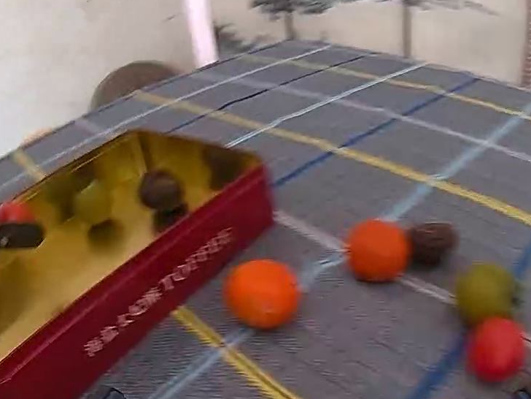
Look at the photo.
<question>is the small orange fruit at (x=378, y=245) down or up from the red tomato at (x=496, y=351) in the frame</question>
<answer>up</answer>
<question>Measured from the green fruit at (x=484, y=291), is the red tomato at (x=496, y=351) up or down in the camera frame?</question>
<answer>down</answer>
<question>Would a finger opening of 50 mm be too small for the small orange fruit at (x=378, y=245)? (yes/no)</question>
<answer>No</answer>
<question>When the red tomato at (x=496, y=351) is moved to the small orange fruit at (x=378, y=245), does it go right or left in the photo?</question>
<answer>left</answer>
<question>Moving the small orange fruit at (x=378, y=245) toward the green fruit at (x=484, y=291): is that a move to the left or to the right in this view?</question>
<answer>right</answer>
